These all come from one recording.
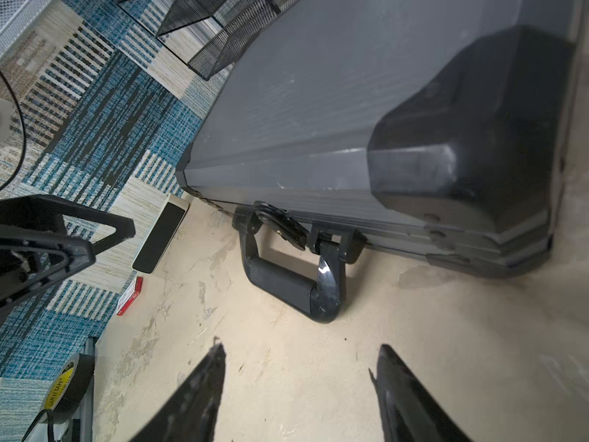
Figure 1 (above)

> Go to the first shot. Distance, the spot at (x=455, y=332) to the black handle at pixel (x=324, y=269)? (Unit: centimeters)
about 8.2 centimetres
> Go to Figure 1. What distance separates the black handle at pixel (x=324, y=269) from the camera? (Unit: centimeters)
about 17.4 centimetres
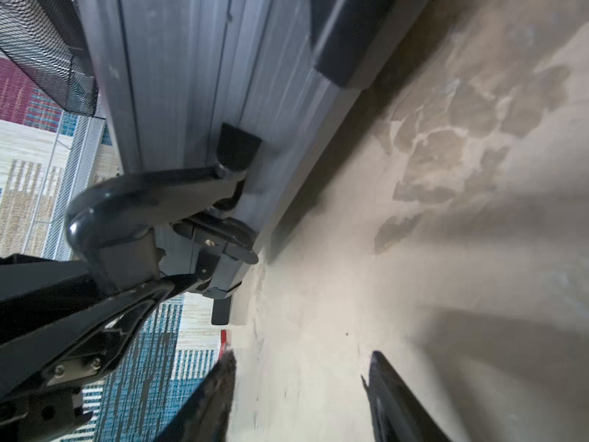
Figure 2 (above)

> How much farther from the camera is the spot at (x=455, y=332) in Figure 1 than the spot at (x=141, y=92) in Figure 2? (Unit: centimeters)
2.7 centimetres
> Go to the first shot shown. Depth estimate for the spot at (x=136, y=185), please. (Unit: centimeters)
about 61.7 centimetres
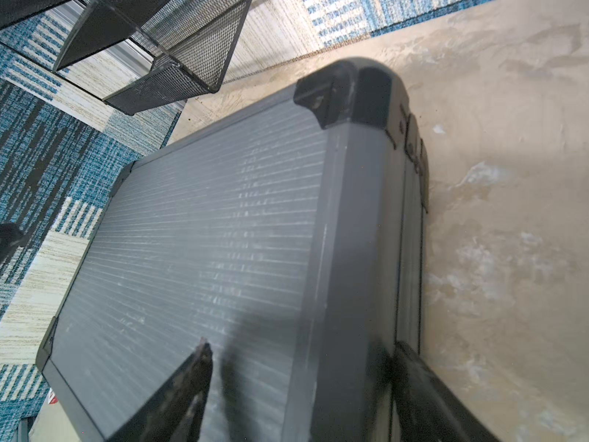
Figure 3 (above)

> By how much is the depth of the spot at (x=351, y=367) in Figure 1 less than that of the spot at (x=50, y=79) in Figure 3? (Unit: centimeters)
31.3 centimetres
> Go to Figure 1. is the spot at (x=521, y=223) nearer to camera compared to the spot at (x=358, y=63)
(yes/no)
yes
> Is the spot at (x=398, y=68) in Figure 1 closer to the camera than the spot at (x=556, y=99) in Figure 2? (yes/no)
no
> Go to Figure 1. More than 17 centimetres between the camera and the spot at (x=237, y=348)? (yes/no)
yes
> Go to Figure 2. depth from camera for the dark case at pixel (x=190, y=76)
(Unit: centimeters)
about 9.8 centimetres
